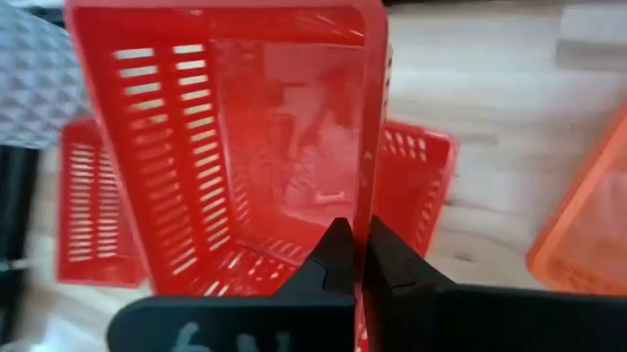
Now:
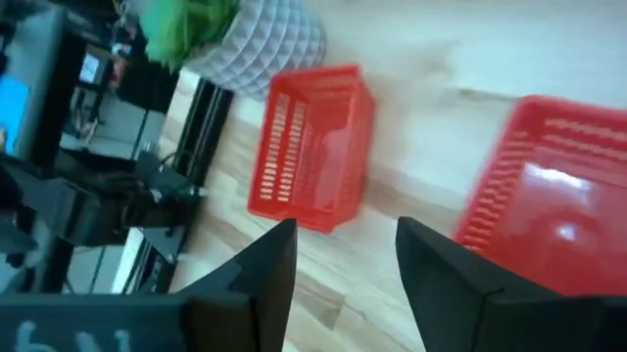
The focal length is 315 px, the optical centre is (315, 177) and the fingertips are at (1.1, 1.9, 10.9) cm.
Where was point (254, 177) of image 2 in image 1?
[60, 240]
